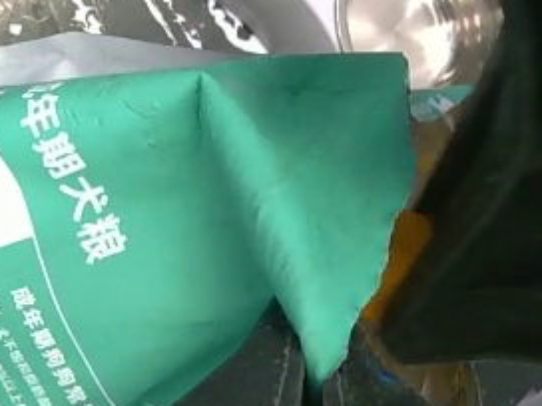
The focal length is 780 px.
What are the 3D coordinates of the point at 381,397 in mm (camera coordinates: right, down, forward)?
(13, 23, 91)

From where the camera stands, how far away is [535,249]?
0.147 metres

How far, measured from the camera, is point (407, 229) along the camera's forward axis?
180mm

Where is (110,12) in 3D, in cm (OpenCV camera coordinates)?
(-8.7, -10.4, 43.7)

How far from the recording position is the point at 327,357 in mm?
106

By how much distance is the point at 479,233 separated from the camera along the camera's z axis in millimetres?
146

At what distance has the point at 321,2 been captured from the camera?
1.428ft

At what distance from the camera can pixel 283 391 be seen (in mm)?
94

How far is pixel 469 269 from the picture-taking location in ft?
0.514

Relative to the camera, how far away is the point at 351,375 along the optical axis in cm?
9.9

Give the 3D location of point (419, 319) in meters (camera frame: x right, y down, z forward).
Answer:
(0.034, 0.026, 0.174)

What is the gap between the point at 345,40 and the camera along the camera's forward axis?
1.455 ft
